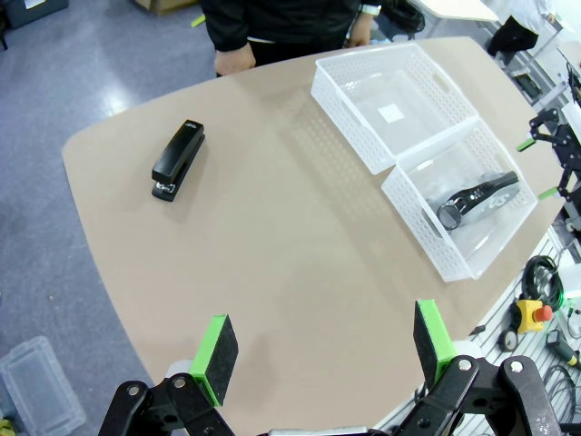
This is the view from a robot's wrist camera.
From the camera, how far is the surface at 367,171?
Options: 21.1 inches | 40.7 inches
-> 21.1 inches
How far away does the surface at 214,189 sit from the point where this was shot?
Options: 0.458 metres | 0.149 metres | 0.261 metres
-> 0.458 metres
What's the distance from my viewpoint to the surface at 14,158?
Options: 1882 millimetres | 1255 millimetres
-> 1255 millimetres
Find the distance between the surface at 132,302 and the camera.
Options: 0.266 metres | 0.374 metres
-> 0.374 metres
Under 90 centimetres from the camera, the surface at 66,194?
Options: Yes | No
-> No
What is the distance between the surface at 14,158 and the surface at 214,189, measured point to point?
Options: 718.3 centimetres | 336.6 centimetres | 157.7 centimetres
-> 157.7 centimetres
